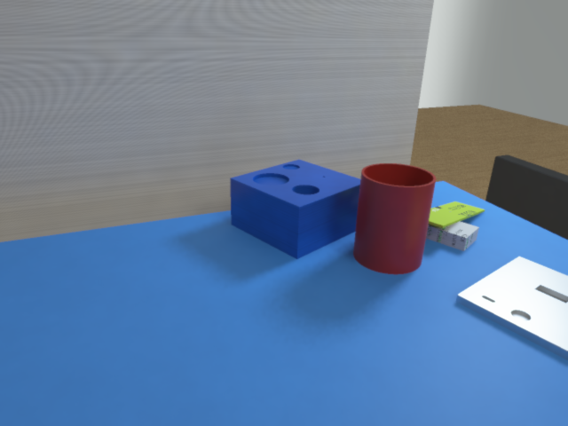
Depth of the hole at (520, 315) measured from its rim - 5 mm
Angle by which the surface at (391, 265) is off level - 90 deg
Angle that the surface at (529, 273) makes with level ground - 0 deg
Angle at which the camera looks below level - 24 deg
